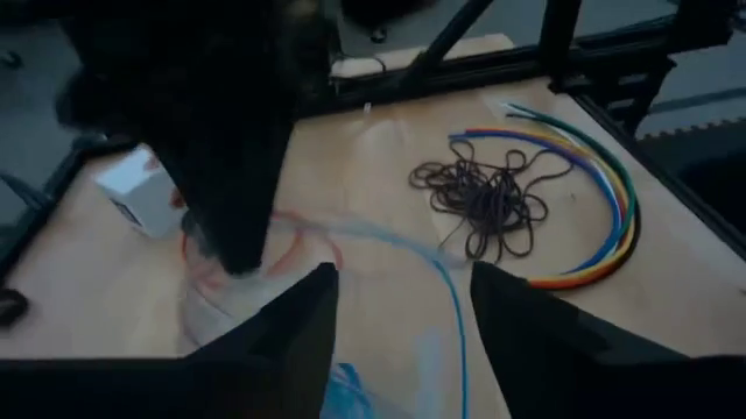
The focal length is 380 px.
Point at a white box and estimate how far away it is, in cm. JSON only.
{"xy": [135, 184], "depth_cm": 38.9}
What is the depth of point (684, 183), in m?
0.395
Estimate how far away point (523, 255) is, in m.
0.356
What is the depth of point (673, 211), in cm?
37.2
